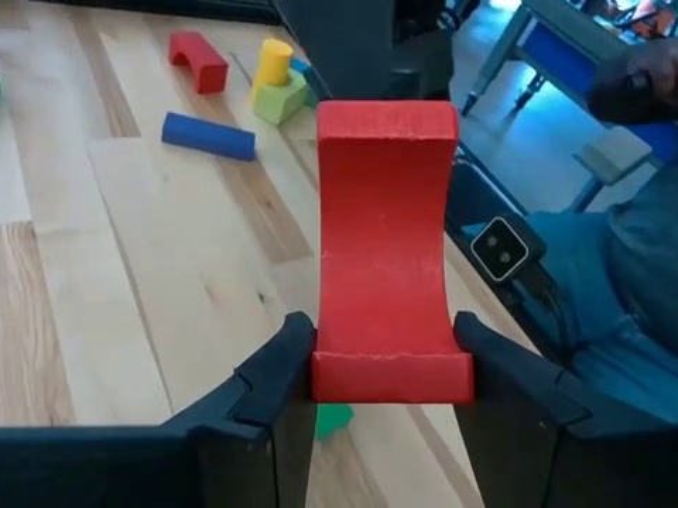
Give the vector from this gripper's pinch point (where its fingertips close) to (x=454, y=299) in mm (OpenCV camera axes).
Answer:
(84, 17, 262)

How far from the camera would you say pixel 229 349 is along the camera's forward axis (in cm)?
27.8

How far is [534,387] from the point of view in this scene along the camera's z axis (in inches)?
2.72

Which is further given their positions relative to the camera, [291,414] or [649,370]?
[649,370]

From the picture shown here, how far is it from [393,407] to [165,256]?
0.180 m

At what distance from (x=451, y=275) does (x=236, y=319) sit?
19.0cm

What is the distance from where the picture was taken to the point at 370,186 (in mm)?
101

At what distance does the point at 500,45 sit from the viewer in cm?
228.9

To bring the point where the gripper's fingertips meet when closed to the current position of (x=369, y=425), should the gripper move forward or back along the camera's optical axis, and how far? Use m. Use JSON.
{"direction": "forward", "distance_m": 0.167}

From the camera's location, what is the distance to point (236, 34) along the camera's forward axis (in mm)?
541

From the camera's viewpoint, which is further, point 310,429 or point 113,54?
point 113,54

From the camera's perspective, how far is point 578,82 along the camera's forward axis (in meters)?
2.037

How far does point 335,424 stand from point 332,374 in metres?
0.190

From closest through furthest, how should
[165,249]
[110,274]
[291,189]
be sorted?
[110,274]
[165,249]
[291,189]

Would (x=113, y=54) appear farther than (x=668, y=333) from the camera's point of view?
No

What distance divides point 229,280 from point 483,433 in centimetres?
25.1

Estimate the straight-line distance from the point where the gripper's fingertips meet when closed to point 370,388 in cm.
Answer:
2.9

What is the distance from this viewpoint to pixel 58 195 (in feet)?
1.013

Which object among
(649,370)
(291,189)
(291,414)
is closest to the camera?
(291,414)

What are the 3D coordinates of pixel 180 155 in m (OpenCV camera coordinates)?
(-0.130, -0.080, 0.374)

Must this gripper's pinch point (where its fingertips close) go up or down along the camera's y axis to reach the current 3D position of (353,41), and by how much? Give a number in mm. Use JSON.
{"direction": "up", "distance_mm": 72}

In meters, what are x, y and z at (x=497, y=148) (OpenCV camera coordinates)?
(0.828, -0.548, 2.386)

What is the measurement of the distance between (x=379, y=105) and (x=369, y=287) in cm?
3.9

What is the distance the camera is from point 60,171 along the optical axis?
323mm

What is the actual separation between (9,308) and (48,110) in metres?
0.186

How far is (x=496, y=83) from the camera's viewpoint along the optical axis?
9.371ft

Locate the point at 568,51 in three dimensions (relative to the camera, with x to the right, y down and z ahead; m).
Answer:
(1.025, -0.905, 2.036)
